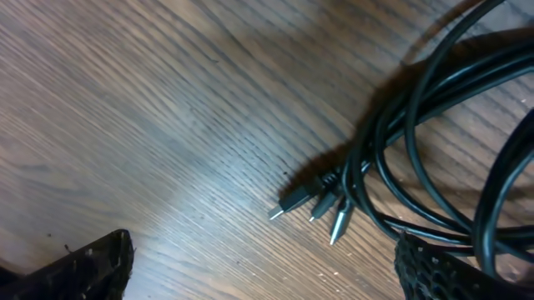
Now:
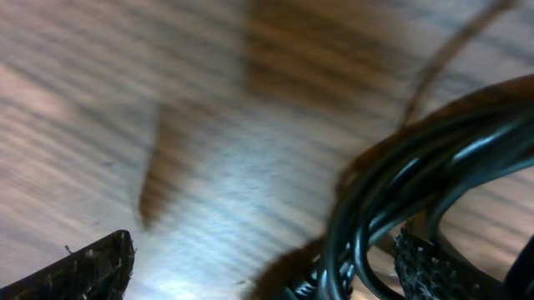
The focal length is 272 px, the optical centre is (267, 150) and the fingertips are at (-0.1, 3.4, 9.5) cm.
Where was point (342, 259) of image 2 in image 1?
[365, 153]
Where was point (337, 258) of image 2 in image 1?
[361, 153]
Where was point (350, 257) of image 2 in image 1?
[370, 154]
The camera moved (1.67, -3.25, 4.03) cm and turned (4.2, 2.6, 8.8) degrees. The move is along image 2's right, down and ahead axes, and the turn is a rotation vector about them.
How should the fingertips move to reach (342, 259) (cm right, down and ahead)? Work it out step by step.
In image 1: (365, 153)
Lens distortion: small
With the camera's turn undone = (365, 153) rotated by (-4.2, -2.6, -8.8) degrees = (352, 159)
Parallax in y = 159 - 259 = -100 px
Pixels from centre = 159 - 150 = 9 px
Depth = (focal length · move down - pixels from centre · move ahead) / parallax = (272 · (-3.25) - 9 · 4.03) / (-100) = (-884 - 36.27) / (-100) = -920.27 / (-100) = 9.2 cm
Right of the camera = (x - centre x) · depth / focal length = (342 - 267) · 9.2 / 272 = 2.5 cm
Down from the camera = (y - centre y) · depth / focal length = (259 - 150) · 9.2 / 272 = 3.7 cm
From the fingertips = (right, down, depth) - fingertips = (2.5, 3.7, 9.2) - (-0.1, 3.4, 9.5) = (2.6, 0.3, -0.3) cm
Between the fingers? maybe
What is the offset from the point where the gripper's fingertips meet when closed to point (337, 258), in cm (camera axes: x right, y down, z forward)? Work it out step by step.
In image 1: (361, 153)
Lens distortion: small
With the camera's turn undone = (361, 153) rotated by (-4.2, -2.6, -8.8) degrees = (348, 159)
Parallax in y = 159 - 258 = -99 px
Pixels from centre = 159 - 150 = 9 px
Depth = (focal length · move down - pixels from centre · move ahead) / parallax = (272 · (-3.25) - 9 · 4.03) / (-99) = (-884 - 36.27) / (-99) = -920.27 / (-99) = 9.3 cm
Right of the camera = (x - centre x) · depth / focal length = (337 - 267) · 9.3 / 272 = 2.4 cm
Down from the camera = (y - centre y) · depth / focal length = (258 - 150) · 9.3 / 272 = 3.7 cm
From the fingertips = (right, down, depth) - fingertips = (2.4, 3.7, 9.3) - (-0.1, 3.4, 9.5) = (2.5, 0.3, -0.2) cm
Between the fingers? maybe
